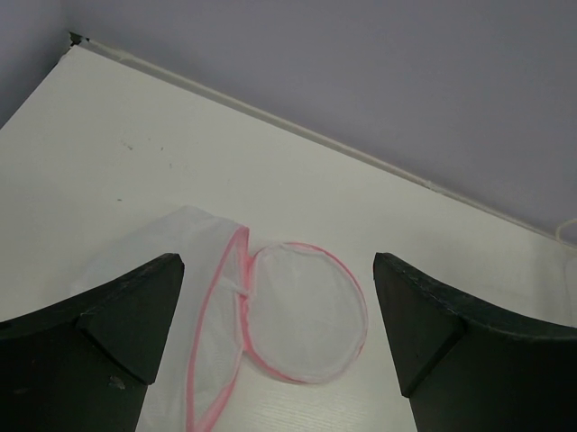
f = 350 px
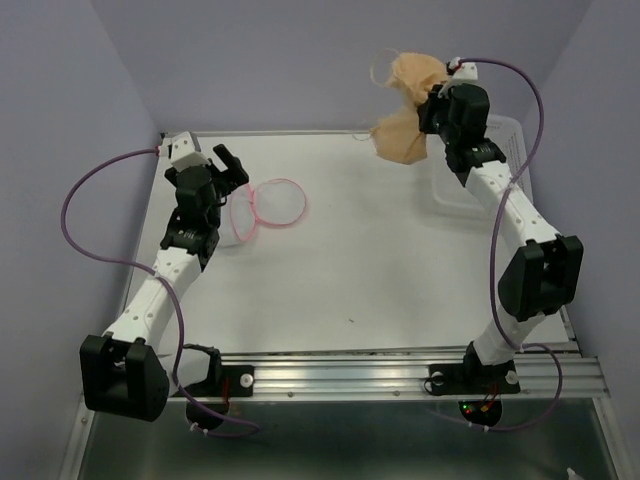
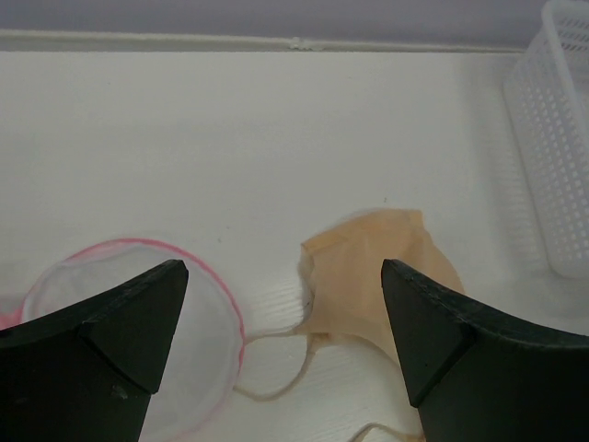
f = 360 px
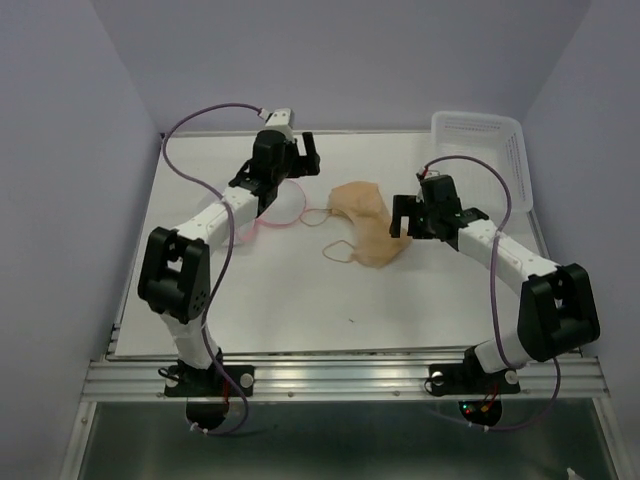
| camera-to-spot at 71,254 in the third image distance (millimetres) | 286 |
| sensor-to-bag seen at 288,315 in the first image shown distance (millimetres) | 401 |
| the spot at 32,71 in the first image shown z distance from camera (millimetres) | 460 |
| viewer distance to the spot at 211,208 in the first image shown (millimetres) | 438 |
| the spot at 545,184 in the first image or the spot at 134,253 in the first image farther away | spot at 545,184 in the first image |
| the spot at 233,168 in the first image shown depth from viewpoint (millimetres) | 476 |
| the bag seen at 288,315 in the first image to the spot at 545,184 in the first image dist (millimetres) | 495 |
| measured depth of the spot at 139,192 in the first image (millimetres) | 413 |
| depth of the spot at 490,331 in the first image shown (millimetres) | 67 |
